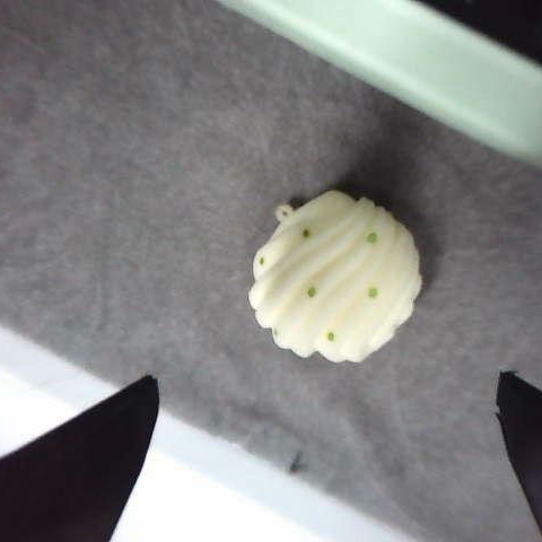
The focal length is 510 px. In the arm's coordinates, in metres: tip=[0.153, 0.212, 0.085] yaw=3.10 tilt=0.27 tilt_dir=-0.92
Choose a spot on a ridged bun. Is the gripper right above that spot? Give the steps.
Ridged bun: at (338, 274)
Where the gripper would land: (350, 344)
Offset right in the image ≈ -0.004 m
Offset up in the image ≈ 0.022 m
Image right, in the arm's axes = (cos(yaw), sin(yaw)) = (cos(3.10), sin(3.10)) = (-0.999, 0.042)
Image up, in the arm's axes = (-sin(yaw), cos(yaw)) = (-0.042, -0.999)
Move = offset right × image right + offset up × image up = -0.004 × (-0.999, 0.042) + 0.022 × (-0.042, -0.999) = (0.003, -0.022) m
New position = tip + move = (0.153, 0.212) + (0.003, -0.022) = (0.156, 0.190) m
Length of the move = √(0.003² + (-0.022)²) = 0.022 m
Lined up (within 0.02 m)? 0.022 ≥ 0.02, so no
